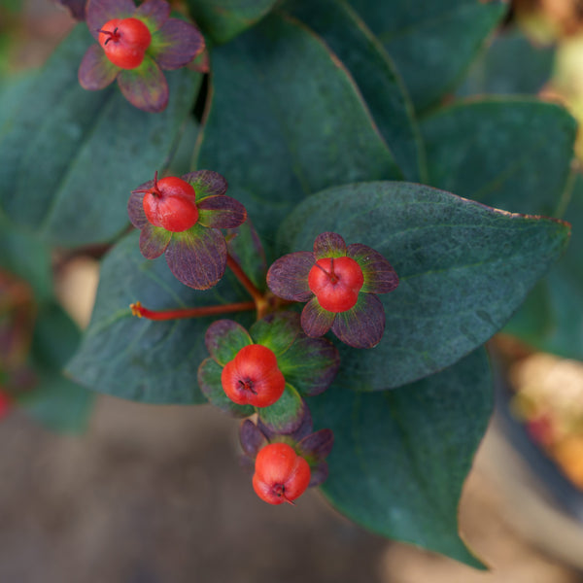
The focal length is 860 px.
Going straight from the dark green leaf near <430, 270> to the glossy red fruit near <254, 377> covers 3.8 cm.
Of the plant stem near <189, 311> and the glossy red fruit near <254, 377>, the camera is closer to the glossy red fruit.
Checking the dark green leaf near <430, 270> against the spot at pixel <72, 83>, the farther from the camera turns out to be the spot at pixel <72, 83>.
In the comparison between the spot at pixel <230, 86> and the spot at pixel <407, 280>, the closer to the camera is the spot at pixel <407, 280>.
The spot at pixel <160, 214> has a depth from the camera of 13.2 cm.
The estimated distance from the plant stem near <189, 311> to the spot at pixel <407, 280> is 4.0 cm.
